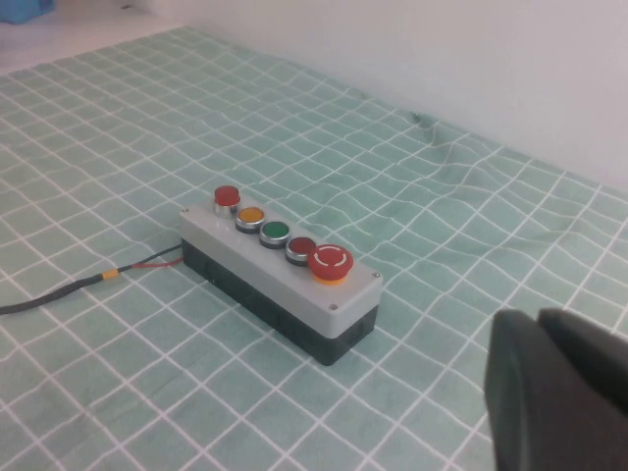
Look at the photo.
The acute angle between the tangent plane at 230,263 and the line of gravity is 1 deg.
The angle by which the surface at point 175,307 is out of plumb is 90 deg.
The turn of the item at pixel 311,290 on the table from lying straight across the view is 41 deg.
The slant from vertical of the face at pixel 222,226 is 84 deg.
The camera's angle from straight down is 53 deg.
